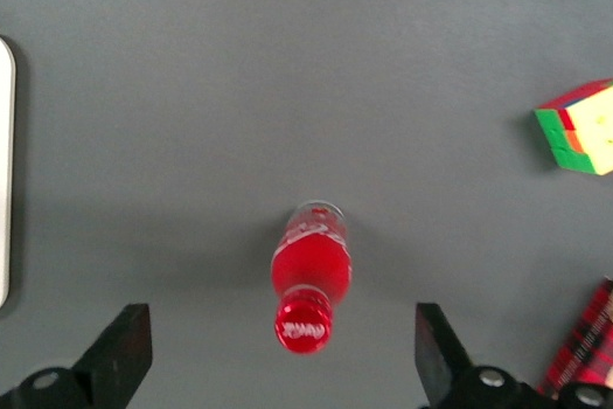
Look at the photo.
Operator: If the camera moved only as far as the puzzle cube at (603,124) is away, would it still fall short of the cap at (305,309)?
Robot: No
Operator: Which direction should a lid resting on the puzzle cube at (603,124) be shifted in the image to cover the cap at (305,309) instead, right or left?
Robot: Left
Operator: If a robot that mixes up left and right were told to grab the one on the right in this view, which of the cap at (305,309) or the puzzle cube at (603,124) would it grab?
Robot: The cap
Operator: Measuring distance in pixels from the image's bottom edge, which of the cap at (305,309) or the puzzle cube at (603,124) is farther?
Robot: The puzzle cube
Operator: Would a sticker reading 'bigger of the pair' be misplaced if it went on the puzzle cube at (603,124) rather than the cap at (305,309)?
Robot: No
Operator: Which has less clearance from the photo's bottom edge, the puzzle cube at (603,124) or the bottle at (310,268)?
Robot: The bottle
